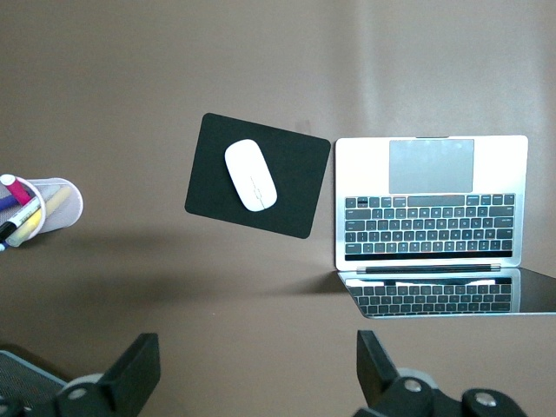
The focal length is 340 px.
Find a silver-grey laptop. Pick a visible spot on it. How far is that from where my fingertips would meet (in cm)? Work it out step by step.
Where the fingertips would meet: at (259, 339), depth ~ 16.4 cm
Silver-grey laptop: at (429, 208), depth ~ 53.4 cm
Forward = object depth - fingertip depth = 53.4 - 16.4 = 37.0 cm
Right of the fingertips ~ 24.7 cm
Down from the fingertips ~ -6.9 cm
Total distance = sqrt(forward**2 + right**2 + down**2) = sqrt(37.0**2 + 24.7**2 + (-6.9)**2) = 45.0 cm
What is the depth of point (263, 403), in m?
0.574
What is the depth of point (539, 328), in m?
0.560
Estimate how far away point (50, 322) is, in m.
0.560
